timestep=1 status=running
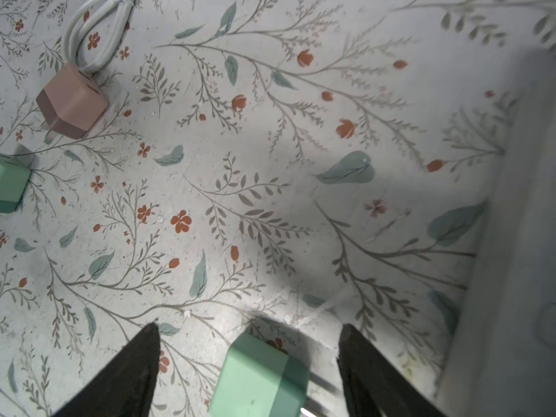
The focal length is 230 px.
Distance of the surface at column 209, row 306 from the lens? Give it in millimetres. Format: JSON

{"answer_mm": 160}

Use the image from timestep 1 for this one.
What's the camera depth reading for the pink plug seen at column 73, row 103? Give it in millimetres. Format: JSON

{"answer_mm": 170}

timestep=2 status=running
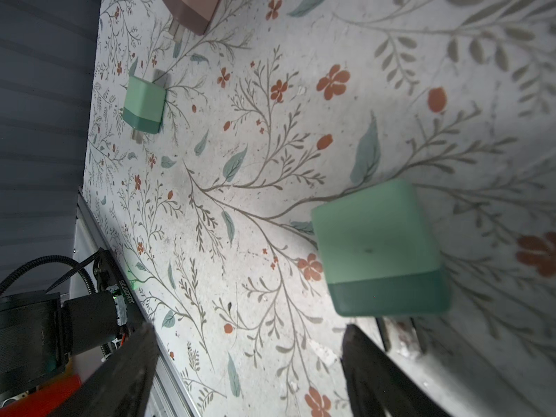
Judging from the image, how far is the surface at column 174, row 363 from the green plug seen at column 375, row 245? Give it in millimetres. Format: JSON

{"answer_mm": 243}

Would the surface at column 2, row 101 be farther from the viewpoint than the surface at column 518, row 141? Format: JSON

{"answer": true}

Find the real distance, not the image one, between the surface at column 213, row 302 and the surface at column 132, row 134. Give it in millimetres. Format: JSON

{"answer_mm": 231}

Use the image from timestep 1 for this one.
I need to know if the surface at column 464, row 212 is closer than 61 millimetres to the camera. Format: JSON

{"answer": false}

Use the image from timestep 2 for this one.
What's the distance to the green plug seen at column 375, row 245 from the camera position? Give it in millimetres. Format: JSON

{"answer_mm": 96}

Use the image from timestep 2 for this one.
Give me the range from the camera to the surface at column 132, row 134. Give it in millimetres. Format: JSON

{"answer_mm": 282}

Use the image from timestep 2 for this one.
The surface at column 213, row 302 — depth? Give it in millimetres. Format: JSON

{"answer_mm": 194}

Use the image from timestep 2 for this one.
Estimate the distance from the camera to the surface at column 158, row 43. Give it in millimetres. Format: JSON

{"answer_mm": 235}

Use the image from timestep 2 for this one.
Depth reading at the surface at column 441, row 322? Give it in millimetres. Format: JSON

{"answer_mm": 107}

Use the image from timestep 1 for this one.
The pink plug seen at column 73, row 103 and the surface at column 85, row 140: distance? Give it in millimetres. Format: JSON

{"answer_mm": 35}

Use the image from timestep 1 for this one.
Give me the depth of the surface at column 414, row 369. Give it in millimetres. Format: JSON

{"answer_mm": 137}

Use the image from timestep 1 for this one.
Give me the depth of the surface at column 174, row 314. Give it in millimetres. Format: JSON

{"answer_mm": 164}

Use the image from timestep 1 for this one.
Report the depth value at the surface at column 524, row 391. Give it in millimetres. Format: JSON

{"answer_mm": 104}

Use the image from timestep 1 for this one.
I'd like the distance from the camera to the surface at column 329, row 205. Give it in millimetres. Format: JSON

{"answer_mm": 152}

